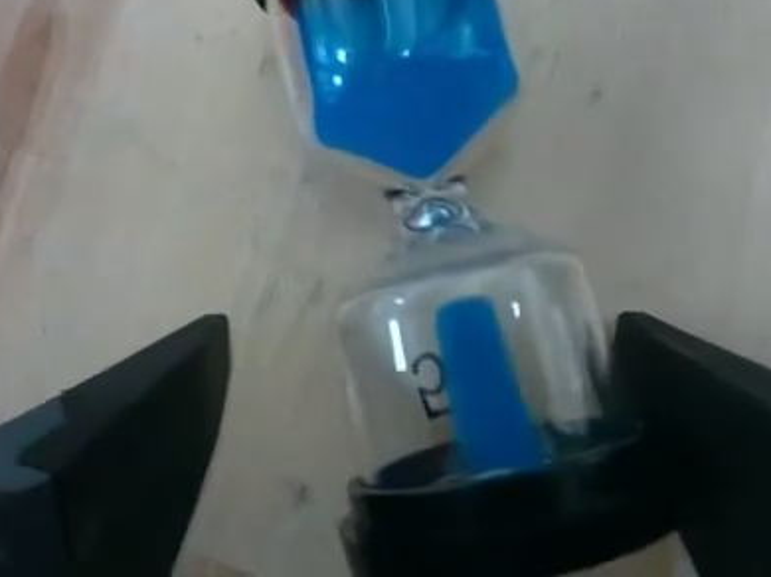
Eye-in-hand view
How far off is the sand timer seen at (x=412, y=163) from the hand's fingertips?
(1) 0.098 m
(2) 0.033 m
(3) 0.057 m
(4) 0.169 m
(2)
